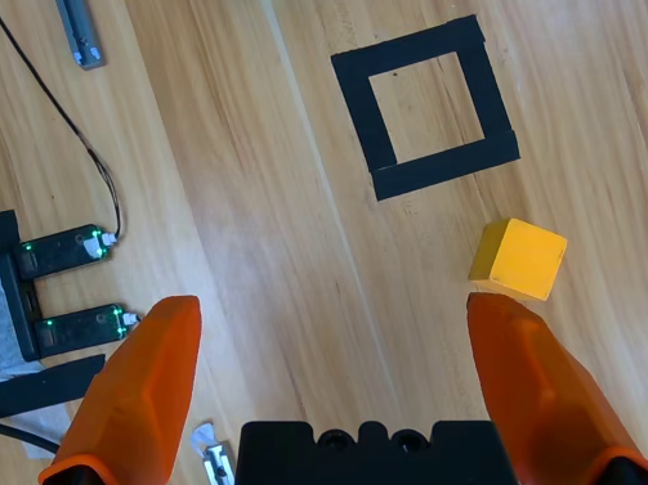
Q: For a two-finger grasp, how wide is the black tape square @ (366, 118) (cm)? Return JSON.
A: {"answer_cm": 10.2}
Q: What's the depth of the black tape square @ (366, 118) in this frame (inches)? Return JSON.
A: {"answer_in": 13.2}
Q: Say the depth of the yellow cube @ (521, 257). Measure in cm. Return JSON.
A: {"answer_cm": 30.1}
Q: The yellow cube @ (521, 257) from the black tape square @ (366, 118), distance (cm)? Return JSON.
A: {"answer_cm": 13.4}
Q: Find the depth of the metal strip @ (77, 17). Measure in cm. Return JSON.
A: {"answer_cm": 31.4}
